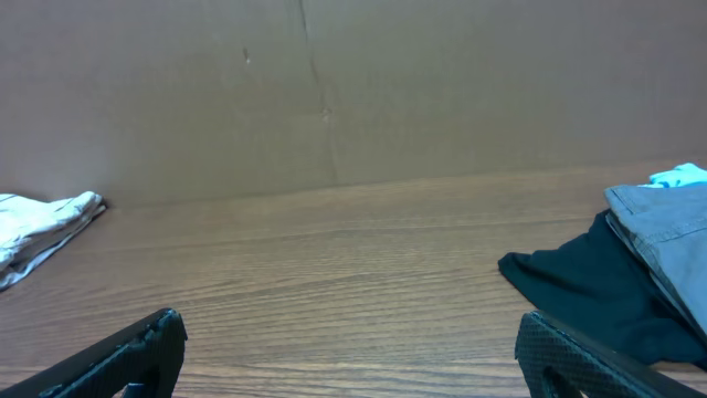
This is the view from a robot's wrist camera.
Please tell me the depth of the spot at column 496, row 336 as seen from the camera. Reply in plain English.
From the viewpoint of this photo, the spot at column 496, row 336 is 0.307 m away.
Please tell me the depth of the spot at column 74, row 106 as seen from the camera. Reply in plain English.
From the viewpoint of this photo, the spot at column 74, row 106 is 0.621 m away.
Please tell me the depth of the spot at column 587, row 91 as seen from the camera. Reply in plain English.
From the viewpoint of this photo, the spot at column 587, row 91 is 0.532 m away.
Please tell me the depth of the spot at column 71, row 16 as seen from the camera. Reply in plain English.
From the viewpoint of this photo, the spot at column 71, row 16 is 0.547 m away.
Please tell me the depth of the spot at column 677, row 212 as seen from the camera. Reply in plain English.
From the viewpoint of this photo, the spot at column 677, row 212 is 0.349 m away.
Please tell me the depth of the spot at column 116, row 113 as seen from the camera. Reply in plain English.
From the viewpoint of this photo, the spot at column 116, row 113 is 0.618 m away.
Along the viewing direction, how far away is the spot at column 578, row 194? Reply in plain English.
Seen from the camera, the spot at column 578, row 194 lies at a depth of 0.496 m.
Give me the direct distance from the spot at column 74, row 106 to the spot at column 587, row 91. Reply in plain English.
The direct distance between the spot at column 74, row 106 and the spot at column 587, row 91 works out to 0.842 m.
